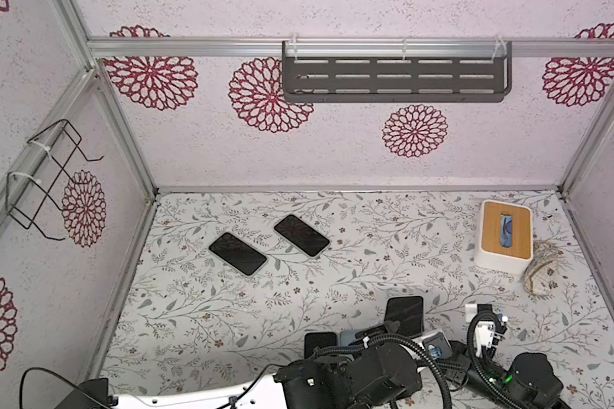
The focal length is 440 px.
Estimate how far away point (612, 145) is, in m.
1.099
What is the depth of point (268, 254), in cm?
109.3
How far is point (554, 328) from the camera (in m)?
0.974
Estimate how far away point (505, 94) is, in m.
0.932
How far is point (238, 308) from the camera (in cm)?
100.5
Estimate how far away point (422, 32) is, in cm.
94.2
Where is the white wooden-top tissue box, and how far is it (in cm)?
(504, 232), 110.7 cm
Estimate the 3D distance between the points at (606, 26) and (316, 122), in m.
0.670
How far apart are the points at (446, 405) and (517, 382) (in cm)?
18.9
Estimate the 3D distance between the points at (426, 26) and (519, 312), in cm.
65.9
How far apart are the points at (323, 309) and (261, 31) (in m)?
0.619
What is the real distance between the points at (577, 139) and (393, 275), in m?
0.613
